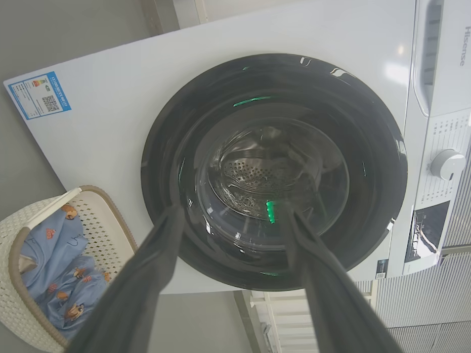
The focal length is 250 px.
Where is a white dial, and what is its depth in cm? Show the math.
Position in the image: (447, 165)
Edges: (441, 178), (455, 150)
Apparent size = √((455 − 441)² + (178 − 150)²) = 31 px
Actual size ≈ 5.1 cm
Depth = focal length × actual size / apparent size = 250 × 5.1 / 31 = 41.1 cm
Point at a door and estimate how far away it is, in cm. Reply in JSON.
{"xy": [168, 156], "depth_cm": 43.3}
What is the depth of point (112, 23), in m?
0.775
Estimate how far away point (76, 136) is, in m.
0.463
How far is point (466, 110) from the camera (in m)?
0.386
